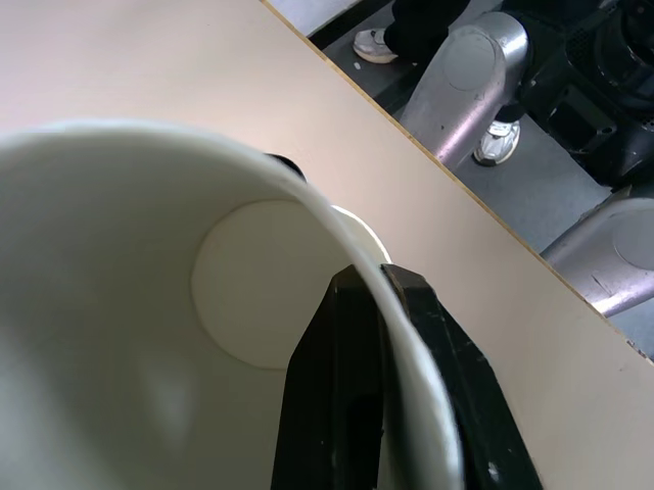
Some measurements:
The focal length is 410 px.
> Tell me whether the spot at pixel (593, 267) is closer to the camera than the spot at pixel (125, 105).
Nope
> So how far away from us is the spot at pixel (225, 330) in this picture (mm)?
Approximately 124 millimetres
> For this photo, is the spot at pixel (248, 199) or the spot at pixel (593, 349) closer to the camera?
The spot at pixel (248, 199)
> At what distance from the camera does the spot at pixel (381, 47) appear (mm)?
Approximately 964 millimetres
